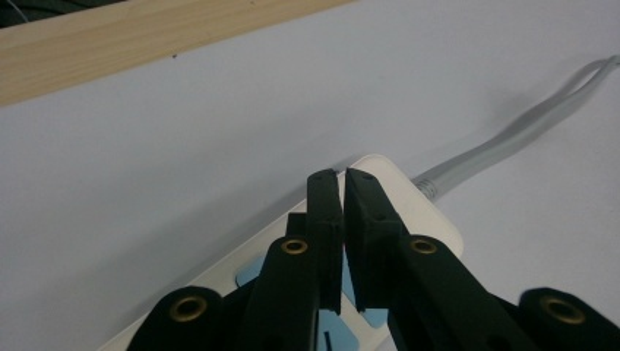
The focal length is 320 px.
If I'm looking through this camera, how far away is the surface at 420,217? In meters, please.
The camera is 0.161 m from the surface at 420,217.

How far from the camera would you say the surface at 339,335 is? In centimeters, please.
I'd estimate 13.2 cm.

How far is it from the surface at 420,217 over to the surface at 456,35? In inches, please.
Best guess: 7.6 in.

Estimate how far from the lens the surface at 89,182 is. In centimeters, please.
It's about 17.6 cm away.

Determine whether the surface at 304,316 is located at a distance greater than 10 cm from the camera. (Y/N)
N

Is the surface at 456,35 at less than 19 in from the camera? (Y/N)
Y

